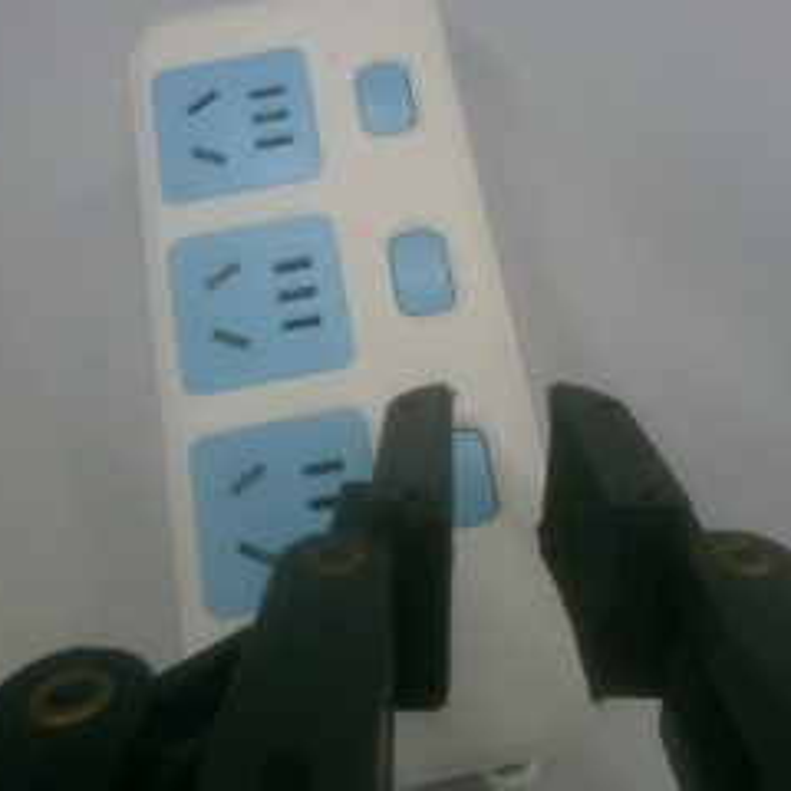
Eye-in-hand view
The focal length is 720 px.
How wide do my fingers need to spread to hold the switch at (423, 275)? 1.2 centimetres
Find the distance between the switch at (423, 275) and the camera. 14.4 centimetres
